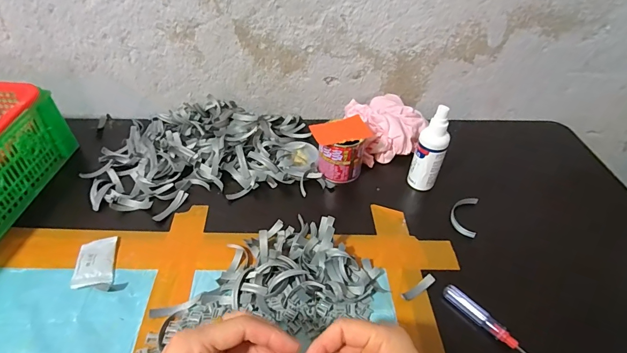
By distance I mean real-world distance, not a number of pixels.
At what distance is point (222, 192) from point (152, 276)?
144 millimetres

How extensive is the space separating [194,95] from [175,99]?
0.035 m

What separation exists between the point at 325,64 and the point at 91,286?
444 mm

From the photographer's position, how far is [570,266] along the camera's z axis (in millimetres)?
631

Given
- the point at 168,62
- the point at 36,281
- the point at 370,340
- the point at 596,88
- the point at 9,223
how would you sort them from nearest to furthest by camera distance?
the point at 370,340, the point at 36,281, the point at 9,223, the point at 168,62, the point at 596,88

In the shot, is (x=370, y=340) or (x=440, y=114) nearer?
(x=370, y=340)

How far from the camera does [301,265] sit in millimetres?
398

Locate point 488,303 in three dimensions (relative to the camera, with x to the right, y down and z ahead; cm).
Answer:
(35.8, 26.1, 72.5)

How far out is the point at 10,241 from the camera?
432 mm

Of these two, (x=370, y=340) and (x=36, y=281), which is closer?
(x=370, y=340)

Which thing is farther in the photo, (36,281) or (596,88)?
(596,88)

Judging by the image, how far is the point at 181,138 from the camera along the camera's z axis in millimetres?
558

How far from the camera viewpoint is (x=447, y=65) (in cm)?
58.9

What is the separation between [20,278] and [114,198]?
0.442 feet

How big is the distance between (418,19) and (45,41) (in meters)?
0.570

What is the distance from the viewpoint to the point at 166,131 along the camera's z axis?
0.577 metres

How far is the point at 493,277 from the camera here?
728 mm

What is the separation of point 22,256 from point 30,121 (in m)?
0.182

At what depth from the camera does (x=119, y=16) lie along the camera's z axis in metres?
0.519

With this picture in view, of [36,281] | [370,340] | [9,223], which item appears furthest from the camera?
[9,223]

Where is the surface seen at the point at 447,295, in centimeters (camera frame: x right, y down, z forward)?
(15.0, 13.2, 39.5)

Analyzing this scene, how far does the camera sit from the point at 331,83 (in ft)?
1.980

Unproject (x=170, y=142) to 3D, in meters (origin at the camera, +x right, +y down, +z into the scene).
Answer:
(-0.226, -0.054, 0.558)
